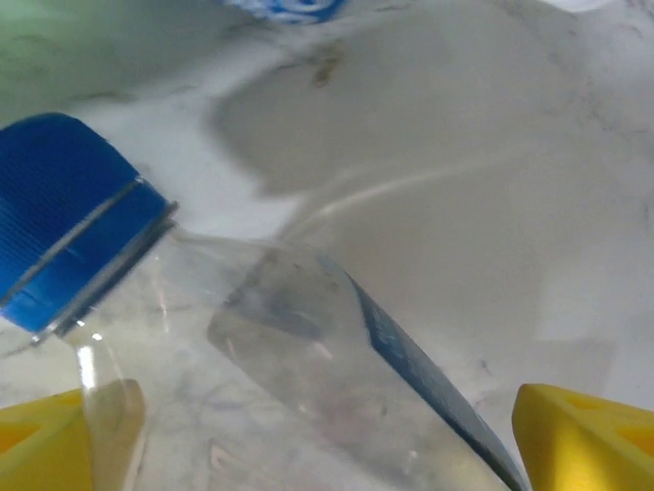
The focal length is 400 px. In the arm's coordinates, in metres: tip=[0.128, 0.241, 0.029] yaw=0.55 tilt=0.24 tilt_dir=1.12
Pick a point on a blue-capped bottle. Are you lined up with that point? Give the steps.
Blue-capped bottle: at (337, 404)
Where the gripper would land: (315, 358)
Offset right in the picture: about 0.006 m
Offset up in the picture: about -0.017 m
Picture right, in the arm's axes = (cos(yaw), sin(yaw)) = (cos(0.55), sin(0.55)) = (0.853, 0.523)
Picture up, in the arm's axes = (-sin(yaw), cos(yaw)) = (-0.523, 0.853)
Move = offset right * picture right + offset up * picture up = 0.006 * (0.853, 0.523) + (-0.017) * (-0.523, 0.853) = (0.014, -0.011) m
New position = tip + move = (0.128, 0.241) + (0.014, -0.011) = (0.142, 0.230) m
Length of the move = sqrt(0.014^2 + (-0.011)^2) = 0.018 m
Lined up (within 0.02 m)? 0.018 < 0.02, so yes
